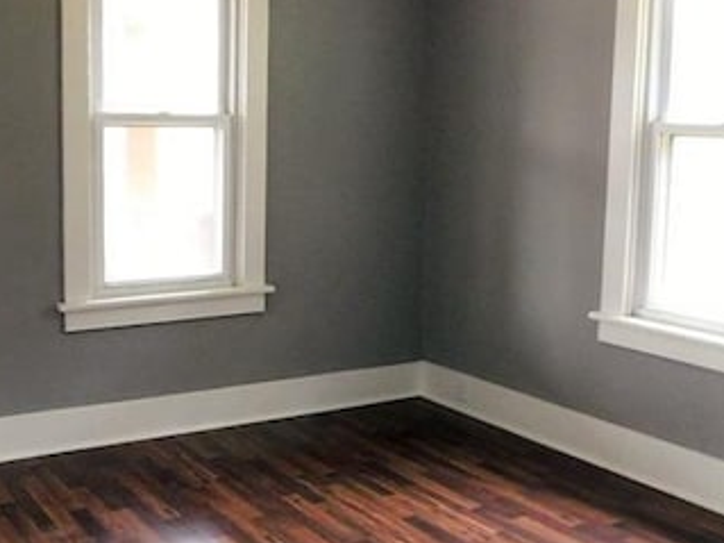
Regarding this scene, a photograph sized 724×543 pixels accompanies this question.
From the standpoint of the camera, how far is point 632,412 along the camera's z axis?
3.97m

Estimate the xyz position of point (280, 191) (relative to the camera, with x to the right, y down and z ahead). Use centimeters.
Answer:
(-38, -37, 443)

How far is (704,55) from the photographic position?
12.0 ft

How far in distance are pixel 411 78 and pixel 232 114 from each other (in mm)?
1025

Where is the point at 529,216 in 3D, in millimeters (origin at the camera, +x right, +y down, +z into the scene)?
(756, -249, 4369)

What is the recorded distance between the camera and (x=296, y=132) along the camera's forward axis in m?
4.44

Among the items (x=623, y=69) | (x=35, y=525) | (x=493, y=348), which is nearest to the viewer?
(x=35, y=525)

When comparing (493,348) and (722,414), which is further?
(493,348)

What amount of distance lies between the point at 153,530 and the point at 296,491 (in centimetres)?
62

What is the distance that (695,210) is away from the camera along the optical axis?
12.4 feet

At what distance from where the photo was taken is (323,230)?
15.1 feet

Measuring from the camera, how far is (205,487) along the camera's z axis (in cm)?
367

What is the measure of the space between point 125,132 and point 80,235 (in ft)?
1.60

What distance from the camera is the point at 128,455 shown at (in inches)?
156

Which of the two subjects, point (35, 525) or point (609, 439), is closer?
point (35, 525)

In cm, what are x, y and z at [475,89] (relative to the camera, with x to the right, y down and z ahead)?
(54, -87, 457)

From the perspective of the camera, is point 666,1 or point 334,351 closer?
point 666,1

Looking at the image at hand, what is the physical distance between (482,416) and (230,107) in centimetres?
189

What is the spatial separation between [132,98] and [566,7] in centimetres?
189

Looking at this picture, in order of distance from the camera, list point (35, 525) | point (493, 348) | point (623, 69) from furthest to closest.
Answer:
point (493, 348) > point (623, 69) > point (35, 525)

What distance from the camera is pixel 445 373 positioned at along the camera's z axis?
4896mm

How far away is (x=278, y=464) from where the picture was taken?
13.0 ft

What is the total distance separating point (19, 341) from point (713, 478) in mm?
2743
